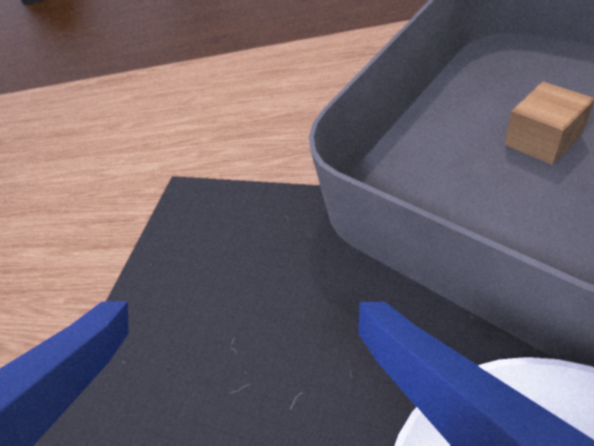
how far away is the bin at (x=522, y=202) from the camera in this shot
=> approximately 314 mm
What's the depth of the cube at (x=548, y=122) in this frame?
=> approximately 304 mm
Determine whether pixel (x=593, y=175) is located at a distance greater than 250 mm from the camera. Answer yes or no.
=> yes
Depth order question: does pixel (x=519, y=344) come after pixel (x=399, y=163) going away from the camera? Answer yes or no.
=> no
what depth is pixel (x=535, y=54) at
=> approximately 393 mm
